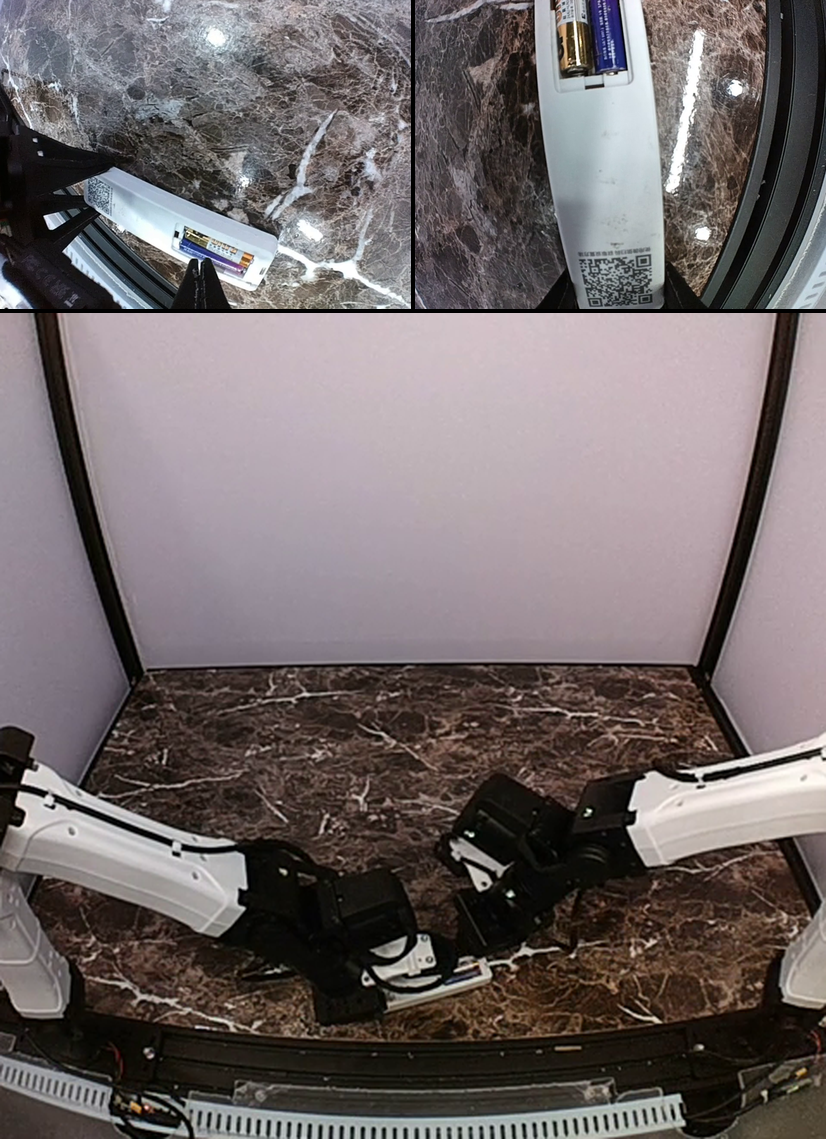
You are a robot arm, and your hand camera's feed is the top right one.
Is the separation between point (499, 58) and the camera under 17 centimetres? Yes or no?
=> Yes
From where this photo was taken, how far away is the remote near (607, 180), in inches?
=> 2.6 inches
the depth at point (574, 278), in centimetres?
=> 7.2 centimetres
